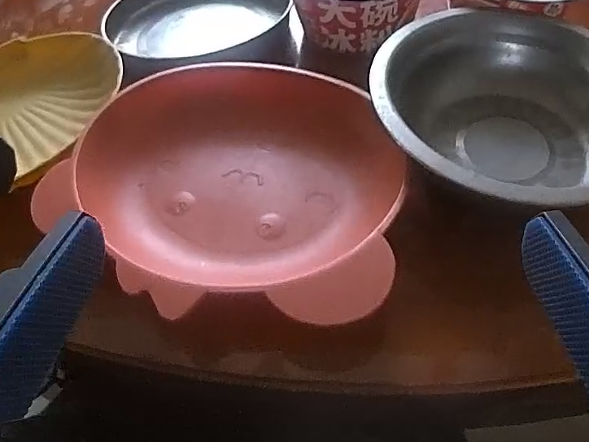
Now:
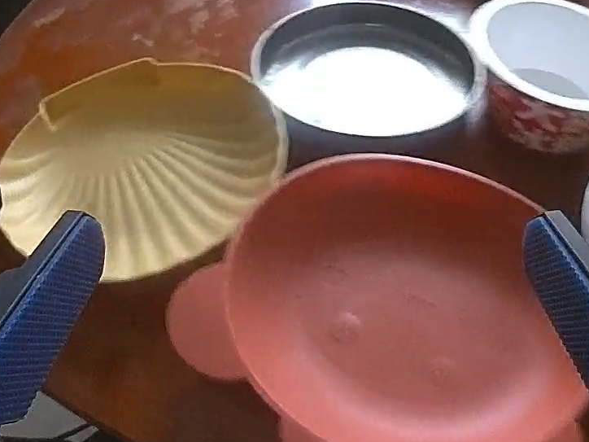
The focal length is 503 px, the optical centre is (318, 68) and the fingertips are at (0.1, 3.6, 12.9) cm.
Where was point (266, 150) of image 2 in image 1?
[113, 84]
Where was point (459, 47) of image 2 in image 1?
out of view
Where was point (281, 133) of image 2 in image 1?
[120, 66]
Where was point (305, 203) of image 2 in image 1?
[136, 111]
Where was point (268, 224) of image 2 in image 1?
[105, 130]
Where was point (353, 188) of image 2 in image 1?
[177, 94]
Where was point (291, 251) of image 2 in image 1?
[130, 151]
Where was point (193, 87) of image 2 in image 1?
[55, 54]
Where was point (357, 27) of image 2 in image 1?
out of view
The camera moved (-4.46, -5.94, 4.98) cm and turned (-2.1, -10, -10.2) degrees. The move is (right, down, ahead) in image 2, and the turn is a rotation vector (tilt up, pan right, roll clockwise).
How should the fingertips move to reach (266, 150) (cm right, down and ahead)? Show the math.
In image 1: (113, 84)
Lens distortion: large, but it has little effect on this depth
Corrected for the turn = (113, 84) rotated by (2.1, 10, 10.2) degrees = (211, 38)
Shift in y = 38 - 150 = -112 px
Pixels from centre = 38 - 68 = -30 px
Depth = (focal length · move down - pixels from centre · move ahead) / shift = (503 · (-5.94) - (-30) · 4.98) / (-112) = (-2987.82 - (-149.4)) / (-112) = -2838.42 / (-112) = 25.3 cm
Right of the camera = (x - centre x) · depth / focal length = (266 - 318) · 25.3 / 503 = -2.6 cm
Down from the camera = (y - centre y) · depth / focal length = (150 - 68) · 25.3 / 503 = 4.1 cm
From the fingertips = (right, down, depth) - fingertips = (-2.6, 4.1, 25.3) - (0.1, 3.6, 12.9) = (-2.7, 0.5, 12.4) cm
Would closing now pinch that exact spot? no
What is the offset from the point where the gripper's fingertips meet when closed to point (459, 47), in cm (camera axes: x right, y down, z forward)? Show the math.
In image 1: out of view, so can't triangulate
Estimated depth ≈ 31.8 cm
Right of the camera ≈ 9.1 cm
Down from the camera ≈ -1.3 cm
From the fingertips = (right, down, depth) - fingertips = (9.1, -1.3, 31.8) - (0.1, 3.6, 12.9) = (9.0, -4.9, 18.9) cm
Would closing now pinch that exact spot? no
